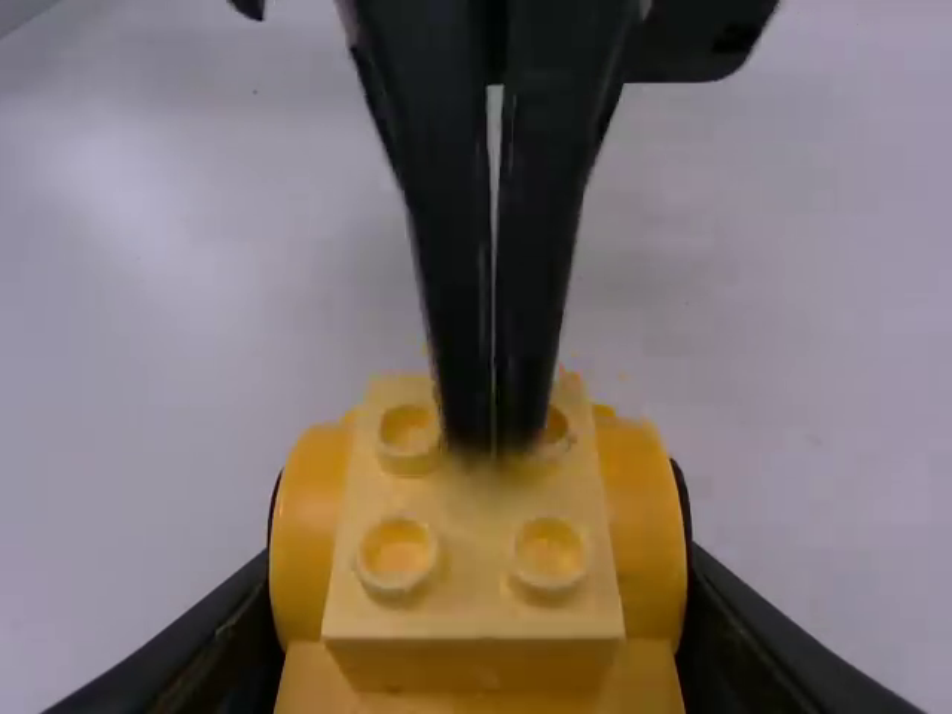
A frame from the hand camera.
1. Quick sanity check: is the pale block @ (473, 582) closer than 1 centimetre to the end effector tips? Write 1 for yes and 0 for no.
0
